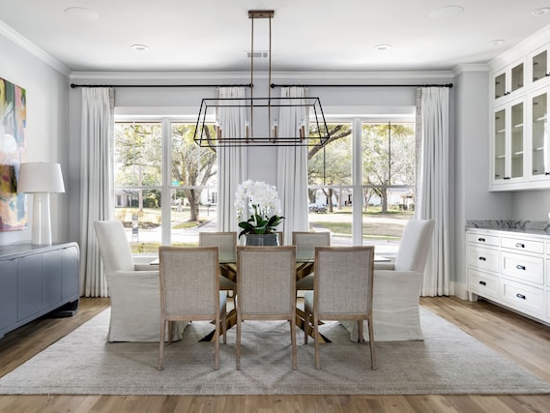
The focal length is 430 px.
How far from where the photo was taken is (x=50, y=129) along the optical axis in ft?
16.4

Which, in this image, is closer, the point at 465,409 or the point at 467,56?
the point at 465,409

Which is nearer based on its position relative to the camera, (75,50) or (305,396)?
(305,396)

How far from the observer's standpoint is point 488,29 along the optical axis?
426 centimetres

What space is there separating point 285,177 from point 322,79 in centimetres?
135

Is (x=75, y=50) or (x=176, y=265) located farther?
(x=75, y=50)

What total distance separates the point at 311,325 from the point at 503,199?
3.20 meters

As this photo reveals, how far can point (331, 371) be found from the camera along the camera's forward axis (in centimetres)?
293

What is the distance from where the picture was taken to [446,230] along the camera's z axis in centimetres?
544

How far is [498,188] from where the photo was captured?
5.14 metres

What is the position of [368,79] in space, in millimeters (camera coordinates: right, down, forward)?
(1198, -1619, 5597)

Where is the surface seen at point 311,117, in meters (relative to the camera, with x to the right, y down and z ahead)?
(0.48, -1.15, 5.66)

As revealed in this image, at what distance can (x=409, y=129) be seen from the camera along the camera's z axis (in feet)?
18.9

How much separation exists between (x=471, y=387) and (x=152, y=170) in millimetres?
4388

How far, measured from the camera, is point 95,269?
5391mm

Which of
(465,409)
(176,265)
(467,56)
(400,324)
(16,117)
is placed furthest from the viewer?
(467,56)

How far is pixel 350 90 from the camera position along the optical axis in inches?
221

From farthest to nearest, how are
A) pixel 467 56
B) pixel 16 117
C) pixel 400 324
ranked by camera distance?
pixel 467 56 > pixel 16 117 > pixel 400 324

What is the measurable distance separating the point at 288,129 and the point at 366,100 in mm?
1085

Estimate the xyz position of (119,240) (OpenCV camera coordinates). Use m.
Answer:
(-1.35, 0.29, 3.73)

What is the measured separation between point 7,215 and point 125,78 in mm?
2349

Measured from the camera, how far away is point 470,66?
5.32 metres

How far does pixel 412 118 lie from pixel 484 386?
12.4 ft
